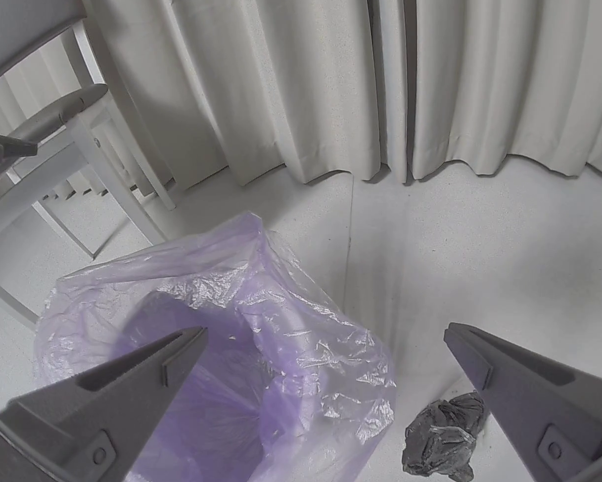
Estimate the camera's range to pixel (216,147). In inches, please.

30.8 inches

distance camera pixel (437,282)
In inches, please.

17.5 inches

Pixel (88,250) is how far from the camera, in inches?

28.6 inches

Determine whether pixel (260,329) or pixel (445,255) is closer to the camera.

pixel (260,329)

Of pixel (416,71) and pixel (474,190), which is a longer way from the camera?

pixel (474,190)

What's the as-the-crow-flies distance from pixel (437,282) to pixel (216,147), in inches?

29.2 inches

